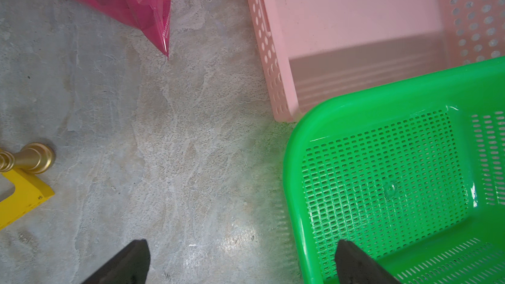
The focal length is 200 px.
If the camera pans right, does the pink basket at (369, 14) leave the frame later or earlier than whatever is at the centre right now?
later

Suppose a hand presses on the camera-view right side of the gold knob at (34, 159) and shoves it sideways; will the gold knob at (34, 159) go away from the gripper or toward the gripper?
away from the gripper

